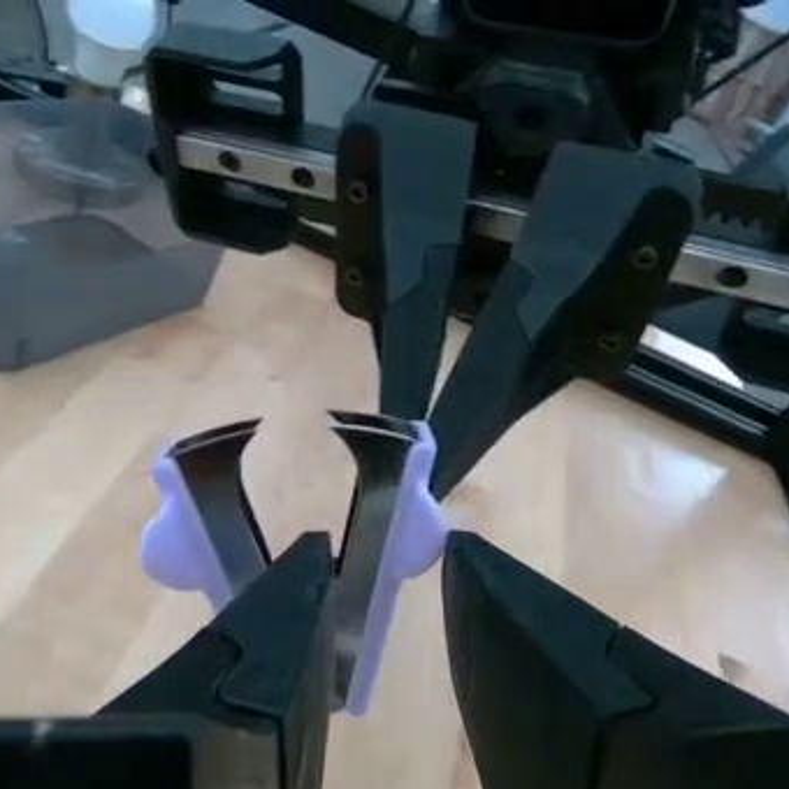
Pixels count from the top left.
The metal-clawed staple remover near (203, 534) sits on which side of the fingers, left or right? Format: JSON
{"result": "left"}
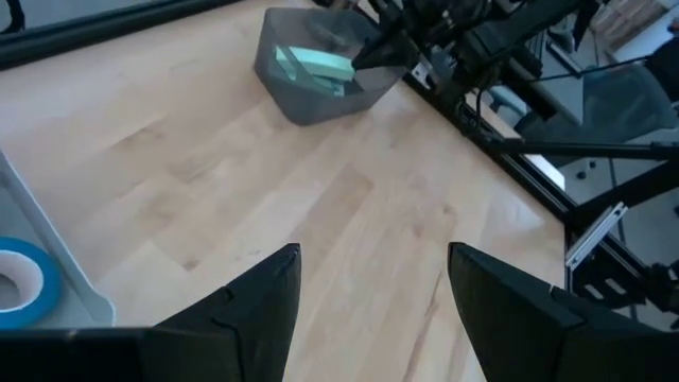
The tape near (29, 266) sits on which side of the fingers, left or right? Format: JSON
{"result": "left"}
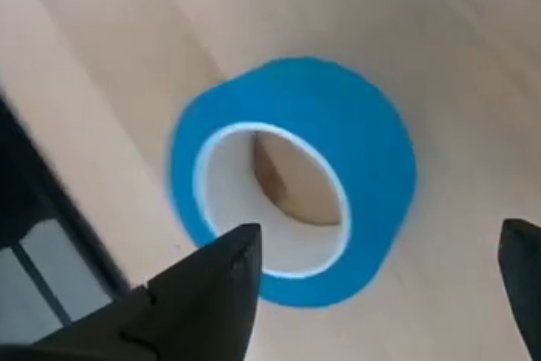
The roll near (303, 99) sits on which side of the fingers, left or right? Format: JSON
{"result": "left"}
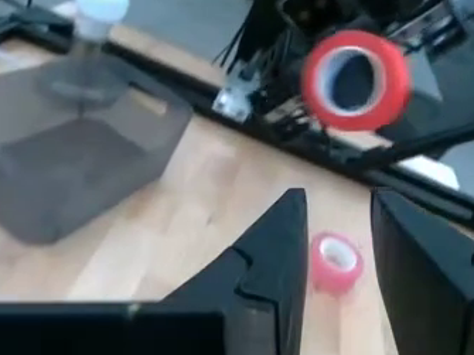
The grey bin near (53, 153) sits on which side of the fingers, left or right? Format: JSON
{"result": "left"}
